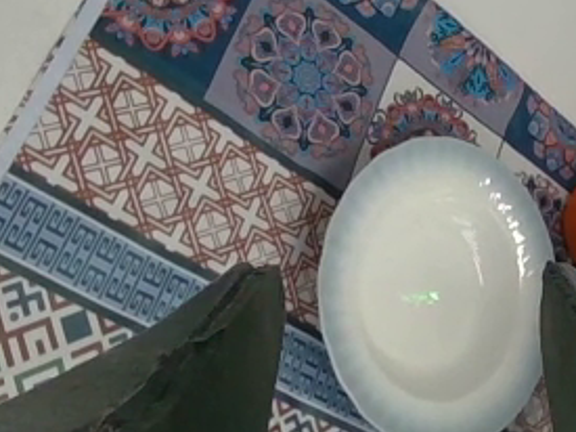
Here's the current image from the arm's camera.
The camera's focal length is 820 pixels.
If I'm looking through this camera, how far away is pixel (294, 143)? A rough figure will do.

roughly 21in

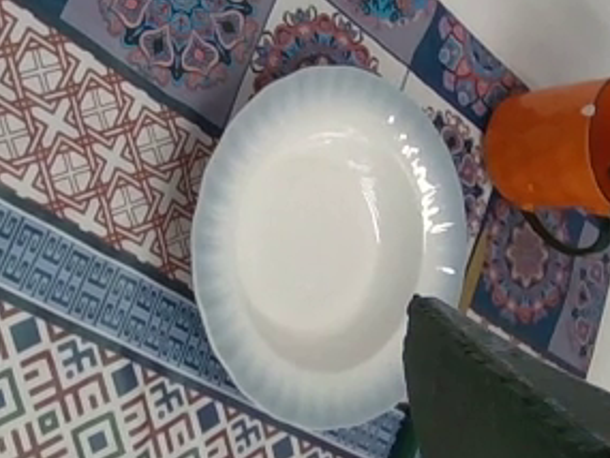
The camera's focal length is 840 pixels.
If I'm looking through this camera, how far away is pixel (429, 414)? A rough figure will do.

roughly 5in

